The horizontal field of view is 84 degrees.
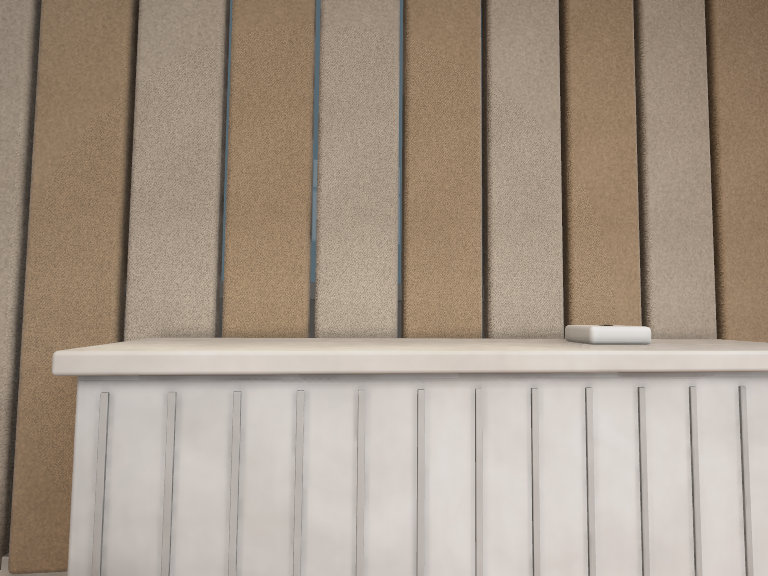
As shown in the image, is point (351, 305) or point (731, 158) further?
point (731, 158)

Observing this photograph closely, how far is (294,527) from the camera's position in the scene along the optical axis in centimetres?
90.6

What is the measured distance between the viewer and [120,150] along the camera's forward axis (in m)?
1.332

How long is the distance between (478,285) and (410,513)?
752 mm

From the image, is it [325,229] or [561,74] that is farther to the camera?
[561,74]

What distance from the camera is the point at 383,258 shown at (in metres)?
1.402

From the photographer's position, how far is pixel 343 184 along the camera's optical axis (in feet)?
4.597

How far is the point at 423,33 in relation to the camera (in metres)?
1.462

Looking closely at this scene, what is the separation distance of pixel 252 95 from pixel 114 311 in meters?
0.806

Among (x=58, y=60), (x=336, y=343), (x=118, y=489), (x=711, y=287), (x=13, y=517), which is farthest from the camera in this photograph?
(x=711, y=287)

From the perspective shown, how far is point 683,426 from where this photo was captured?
102.4cm

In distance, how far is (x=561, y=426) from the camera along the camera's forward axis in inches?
38.98

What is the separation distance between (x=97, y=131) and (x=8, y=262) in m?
0.474

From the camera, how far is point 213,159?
135.9cm

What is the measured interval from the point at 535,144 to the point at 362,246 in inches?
27.75

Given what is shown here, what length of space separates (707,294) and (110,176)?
204.7 centimetres

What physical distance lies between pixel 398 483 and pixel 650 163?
140.3cm

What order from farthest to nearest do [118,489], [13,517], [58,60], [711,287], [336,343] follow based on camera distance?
[711,287]
[58,60]
[13,517]
[336,343]
[118,489]

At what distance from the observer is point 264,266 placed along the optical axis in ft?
4.455

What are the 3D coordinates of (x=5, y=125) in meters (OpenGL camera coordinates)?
(-1.151, 0.494, -1.297)

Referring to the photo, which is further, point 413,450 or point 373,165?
point 373,165

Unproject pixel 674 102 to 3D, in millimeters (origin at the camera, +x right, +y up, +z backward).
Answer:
(1058, 676, -1553)

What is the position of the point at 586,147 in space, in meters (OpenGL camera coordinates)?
(0.714, 0.496, -1.505)
